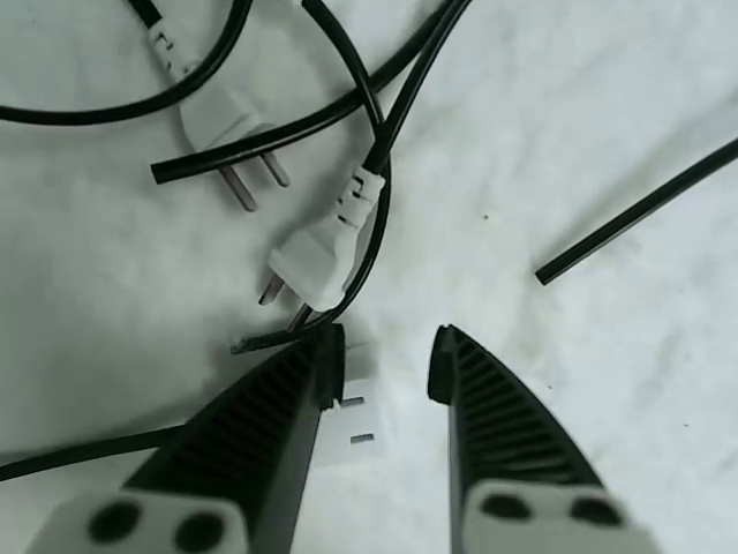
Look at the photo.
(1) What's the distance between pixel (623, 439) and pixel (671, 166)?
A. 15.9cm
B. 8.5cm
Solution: B
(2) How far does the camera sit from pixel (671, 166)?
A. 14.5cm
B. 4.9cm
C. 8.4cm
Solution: A
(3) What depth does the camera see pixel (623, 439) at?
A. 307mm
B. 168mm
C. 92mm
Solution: B
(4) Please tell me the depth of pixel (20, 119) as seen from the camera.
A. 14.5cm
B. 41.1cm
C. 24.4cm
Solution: A
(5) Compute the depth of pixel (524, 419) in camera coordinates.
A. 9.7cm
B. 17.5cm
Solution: A
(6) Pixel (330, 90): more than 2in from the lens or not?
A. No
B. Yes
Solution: B
